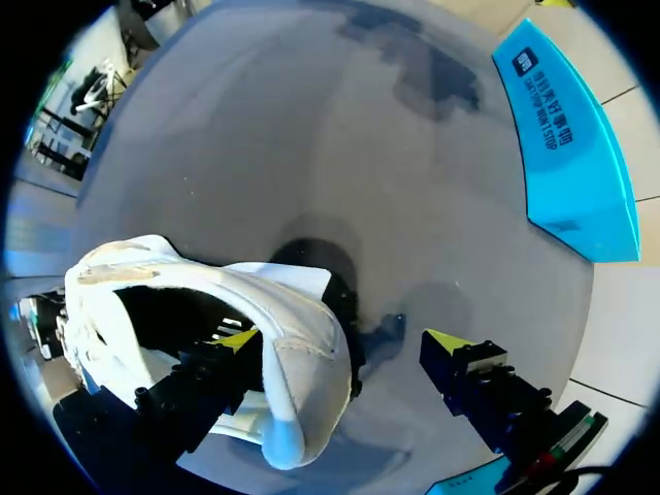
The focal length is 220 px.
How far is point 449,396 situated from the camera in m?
0.067

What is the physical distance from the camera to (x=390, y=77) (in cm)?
17.7

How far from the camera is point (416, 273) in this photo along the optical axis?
17.0 cm

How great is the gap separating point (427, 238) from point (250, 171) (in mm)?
158

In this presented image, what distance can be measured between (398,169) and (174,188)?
0.205 meters

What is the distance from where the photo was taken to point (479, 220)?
180mm

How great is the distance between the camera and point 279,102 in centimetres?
16.3

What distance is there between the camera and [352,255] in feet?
0.541

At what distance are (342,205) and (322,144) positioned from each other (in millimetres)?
57

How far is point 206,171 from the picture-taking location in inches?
6.04

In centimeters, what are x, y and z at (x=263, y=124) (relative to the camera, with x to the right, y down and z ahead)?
(-7.3, -11.6, 16.0)

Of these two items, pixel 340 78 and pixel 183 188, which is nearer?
pixel 183 188

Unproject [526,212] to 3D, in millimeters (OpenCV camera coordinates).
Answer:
(218, -49, 189)

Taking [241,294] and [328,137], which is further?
[328,137]

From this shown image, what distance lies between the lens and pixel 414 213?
0.564 feet

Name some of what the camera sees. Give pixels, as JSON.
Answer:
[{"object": "blue box", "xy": [561, 155]}]

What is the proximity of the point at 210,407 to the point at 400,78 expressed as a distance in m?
0.298
